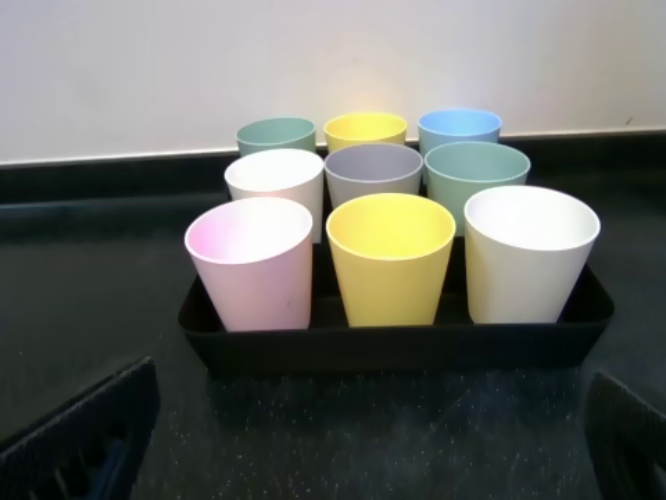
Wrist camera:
Out of pixel (x=239, y=365) and the pale wall located at (x=357, y=56), the one further from the camera is the pale wall located at (x=357, y=56).
Pixel (x=21, y=468) has a depth from the camera of 6.2 cm.
The camera sees pixel (x=255, y=453) at a depth of 24.3 cm.
The distance from the camera to pixel (x=325, y=206) exceeds that to pixel (x=129, y=475) by 29.3 cm.
The distance between the lens and pixel (x=168, y=357) is 31.1 cm.
From the viewpoint of this photo, pixel (x=562, y=197) is 26.7 cm away.
As the crow flies, pixel (x=129, y=475) to the pale wall located at (x=357, y=56) is 42.4 cm.
